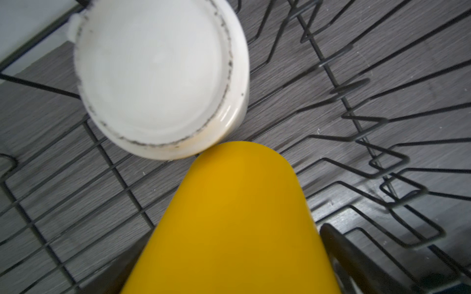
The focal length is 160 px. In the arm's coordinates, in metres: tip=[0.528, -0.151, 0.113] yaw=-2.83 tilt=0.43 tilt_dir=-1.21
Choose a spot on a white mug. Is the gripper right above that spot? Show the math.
White mug: pixel (161, 54)
Spot straight below the gripper: (242, 187)
Gap right in the picture ≈ -0.030 m
Gap up in the picture ≈ 0.084 m
Picture right, in the arm's axes = (cos(yaw), sin(yaw)) = (cos(-2.83), sin(-2.83)) = (-0.952, -0.307)
Picture up, in the arm's axes = (-sin(yaw), cos(yaw)) = (0.307, -0.952)
Move = gap right · picture right + gap up · picture up = -0.030 · (-0.952, -0.307) + 0.084 · (0.307, -0.952) = (0.054, -0.071) m
New position = tip + move = (0.528, -0.151) + (0.054, -0.071) = (0.582, -0.222) m
Distance to move = √(0.054² + (-0.071)²) = 0.089 m
Lined up (within 0.02 m)? 0.089 ≥ 0.02, so no
